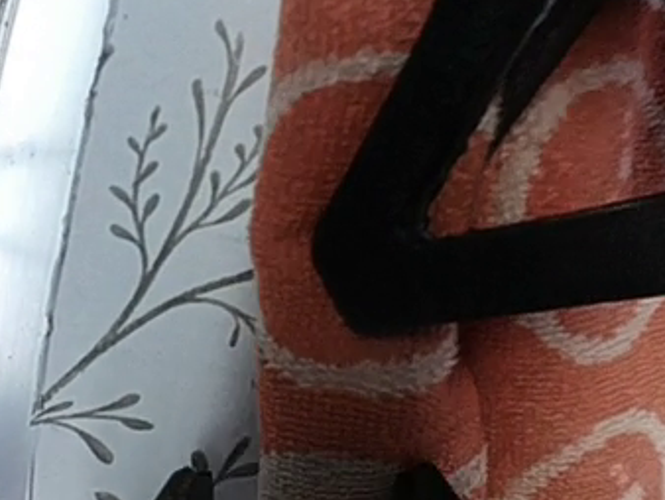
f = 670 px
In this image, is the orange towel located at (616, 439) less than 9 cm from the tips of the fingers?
Yes
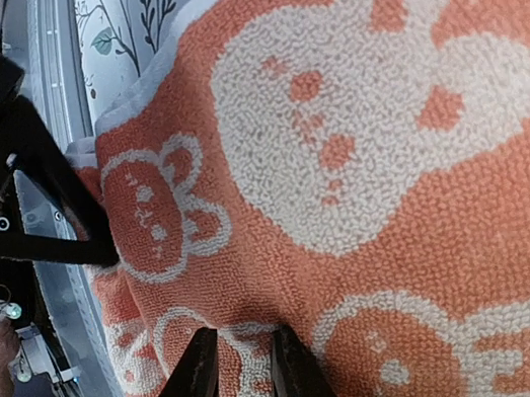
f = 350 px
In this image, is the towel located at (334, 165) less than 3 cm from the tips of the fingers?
No
